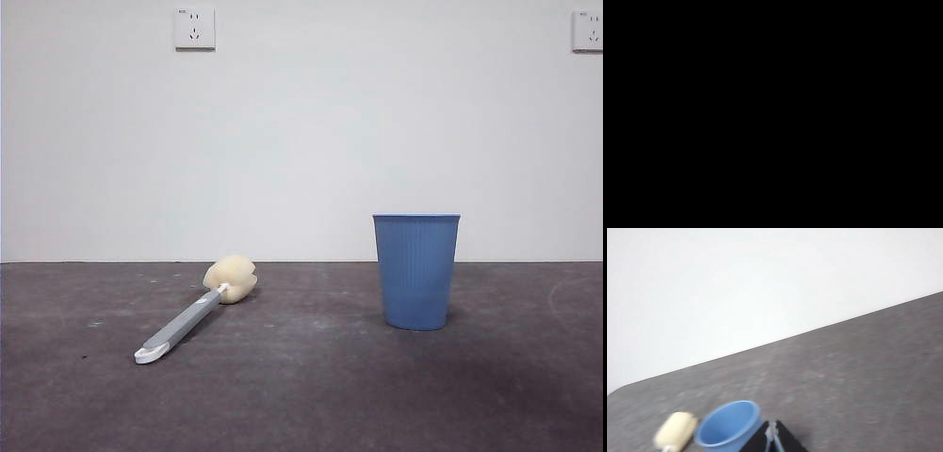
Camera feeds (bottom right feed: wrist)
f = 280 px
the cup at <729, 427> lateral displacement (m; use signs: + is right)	-0.06
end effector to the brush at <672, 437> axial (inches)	13
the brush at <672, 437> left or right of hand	left
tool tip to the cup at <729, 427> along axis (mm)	213
